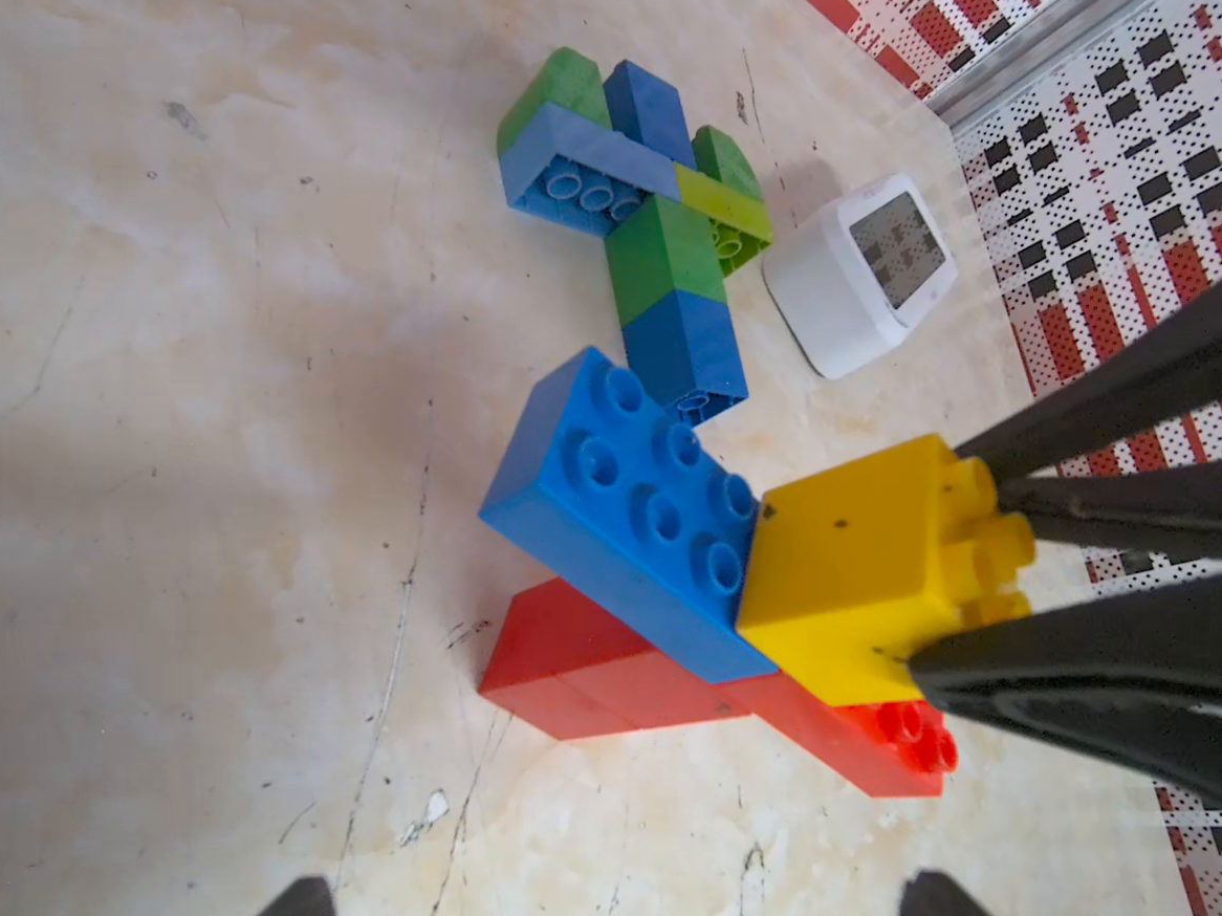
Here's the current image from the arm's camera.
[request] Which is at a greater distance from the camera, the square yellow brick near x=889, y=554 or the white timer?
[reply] white timer
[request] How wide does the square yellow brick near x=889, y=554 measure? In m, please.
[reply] 0.048
